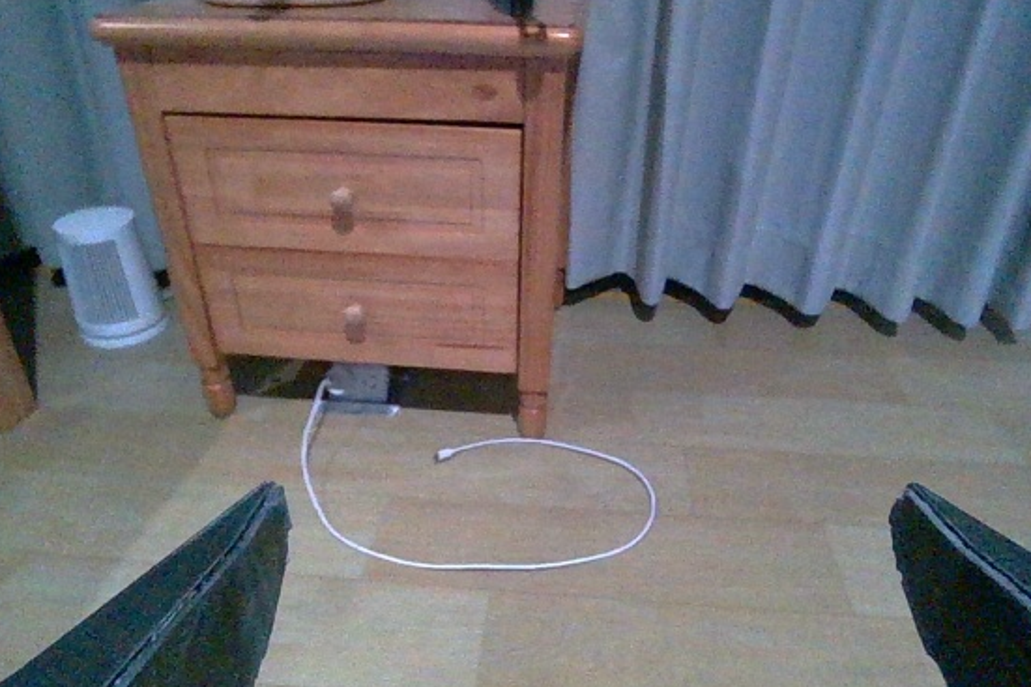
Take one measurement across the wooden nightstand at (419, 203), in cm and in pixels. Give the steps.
Actual span ≈ 45.4 cm
Opposite edges: (151, 185), (567, 213)
Span in the image = √((567 - 151)² + (213 - 185)²) = 417 px
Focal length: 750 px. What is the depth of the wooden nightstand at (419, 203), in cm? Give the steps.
Distance = focal length × actual span / span in the image = 750 × 45.4 / 417 = 81.7 cm
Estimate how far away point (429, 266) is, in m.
0.857
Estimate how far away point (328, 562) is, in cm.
80.4
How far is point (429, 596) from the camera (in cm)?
76.9
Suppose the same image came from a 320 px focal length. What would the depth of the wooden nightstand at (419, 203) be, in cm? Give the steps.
Distance = focal length × actual span / span in the image = 320 × 45.4 / 417 = 34.8 cm
